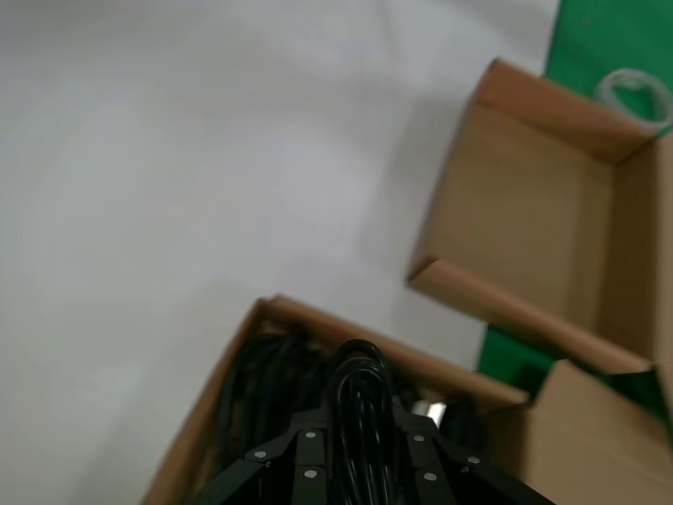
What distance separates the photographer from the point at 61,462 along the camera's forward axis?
25.0 centimetres

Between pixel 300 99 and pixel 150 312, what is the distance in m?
0.240

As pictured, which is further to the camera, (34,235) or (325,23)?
(325,23)

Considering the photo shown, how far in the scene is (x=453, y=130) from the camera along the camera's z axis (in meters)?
0.424

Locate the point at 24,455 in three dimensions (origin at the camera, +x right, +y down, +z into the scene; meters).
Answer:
(-0.191, 0.121, 0.248)

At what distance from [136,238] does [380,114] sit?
0.255 m

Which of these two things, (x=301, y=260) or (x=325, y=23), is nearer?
(x=301, y=260)

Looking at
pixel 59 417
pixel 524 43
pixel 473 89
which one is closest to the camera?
pixel 59 417

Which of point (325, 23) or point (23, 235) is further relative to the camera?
point (325, 23)

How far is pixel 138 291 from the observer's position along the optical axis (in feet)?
0.980

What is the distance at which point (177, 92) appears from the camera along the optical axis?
37.5cm

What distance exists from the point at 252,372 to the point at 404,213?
0.636ft

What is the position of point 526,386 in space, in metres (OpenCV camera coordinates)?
(0.151, 0.106, 0.331)

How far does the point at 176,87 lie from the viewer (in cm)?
37.7

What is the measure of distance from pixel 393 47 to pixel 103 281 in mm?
376

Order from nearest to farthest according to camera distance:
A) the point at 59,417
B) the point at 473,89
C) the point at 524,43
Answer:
1. the point at 59,417
2. the point at 473,89
3. the point at 524,43

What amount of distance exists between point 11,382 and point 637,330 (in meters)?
0.454

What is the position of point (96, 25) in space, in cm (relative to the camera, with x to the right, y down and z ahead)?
(-23.1, -21.8, 38.7)

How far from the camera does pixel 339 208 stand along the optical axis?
35.9 cm

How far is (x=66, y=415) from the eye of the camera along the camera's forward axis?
0.260 meters

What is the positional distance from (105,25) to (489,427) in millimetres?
487

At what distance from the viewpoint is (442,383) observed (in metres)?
0.283

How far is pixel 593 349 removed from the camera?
1.007ft
